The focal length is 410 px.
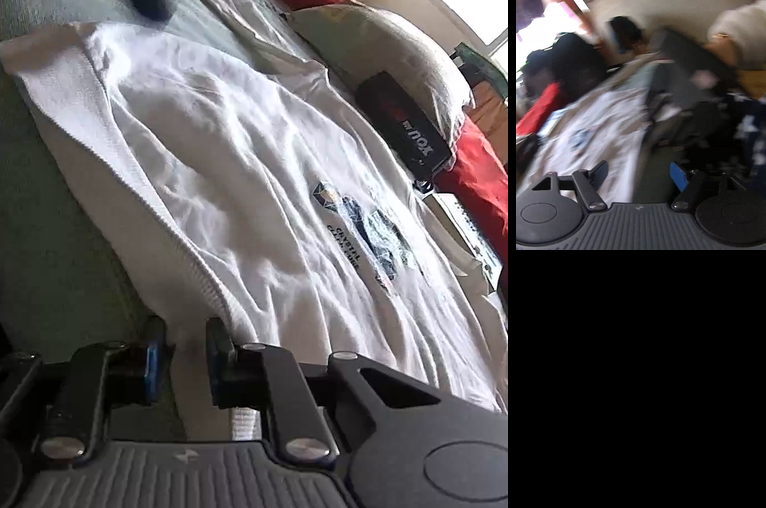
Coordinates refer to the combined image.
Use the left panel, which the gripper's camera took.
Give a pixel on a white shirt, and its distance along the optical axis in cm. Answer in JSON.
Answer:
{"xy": [256, 184], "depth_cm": 22.1}

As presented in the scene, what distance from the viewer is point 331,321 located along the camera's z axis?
218mm

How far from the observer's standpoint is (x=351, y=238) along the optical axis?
296mm

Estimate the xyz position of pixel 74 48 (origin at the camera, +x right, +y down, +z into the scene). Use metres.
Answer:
(-0.087, -0.103, 0.175)

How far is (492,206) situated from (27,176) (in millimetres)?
896

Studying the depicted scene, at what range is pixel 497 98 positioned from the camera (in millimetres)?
1602

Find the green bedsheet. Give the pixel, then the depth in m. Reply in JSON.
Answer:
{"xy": [45, 240], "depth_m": 0.155}

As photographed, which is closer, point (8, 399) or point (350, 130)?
point (8, 399)

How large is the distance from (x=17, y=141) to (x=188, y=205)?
86mm

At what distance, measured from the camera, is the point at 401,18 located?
38.53 inches

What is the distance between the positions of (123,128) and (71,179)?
52 mm

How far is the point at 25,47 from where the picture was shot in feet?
0.566

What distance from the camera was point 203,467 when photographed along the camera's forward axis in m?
0.053

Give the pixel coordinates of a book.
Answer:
[473, 234]

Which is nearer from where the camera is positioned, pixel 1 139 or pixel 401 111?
pixel 1 139

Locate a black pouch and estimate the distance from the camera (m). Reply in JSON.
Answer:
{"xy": [403, 123], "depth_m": 0.691}

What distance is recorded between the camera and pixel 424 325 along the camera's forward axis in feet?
1.026

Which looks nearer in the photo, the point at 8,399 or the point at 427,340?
the point at 8,399

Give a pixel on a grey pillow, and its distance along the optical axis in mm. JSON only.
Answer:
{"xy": [384, 57], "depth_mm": 731}

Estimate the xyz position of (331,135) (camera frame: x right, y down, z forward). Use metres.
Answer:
(0.081, -0.118, 0.405)

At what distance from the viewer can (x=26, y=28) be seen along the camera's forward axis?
0.621ft

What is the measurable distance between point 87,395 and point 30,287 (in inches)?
4.10
